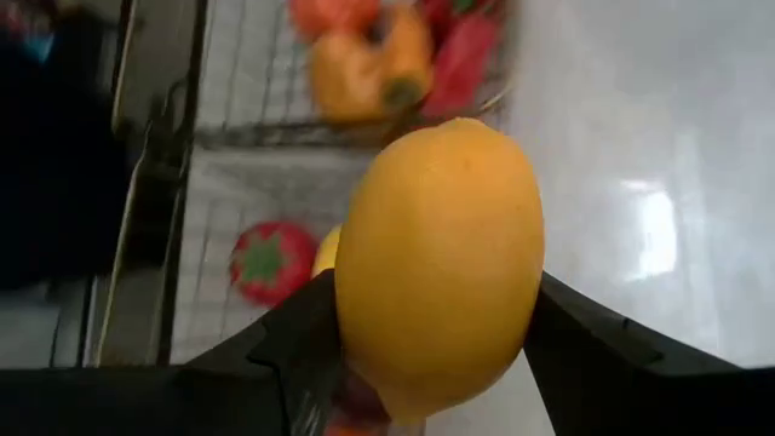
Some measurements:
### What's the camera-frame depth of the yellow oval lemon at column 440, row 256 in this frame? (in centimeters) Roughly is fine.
Looks like 8 cm.

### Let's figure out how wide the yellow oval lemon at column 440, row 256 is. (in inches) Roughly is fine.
Approximately 2 in.

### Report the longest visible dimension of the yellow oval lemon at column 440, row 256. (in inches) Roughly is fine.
It's 3 in long.

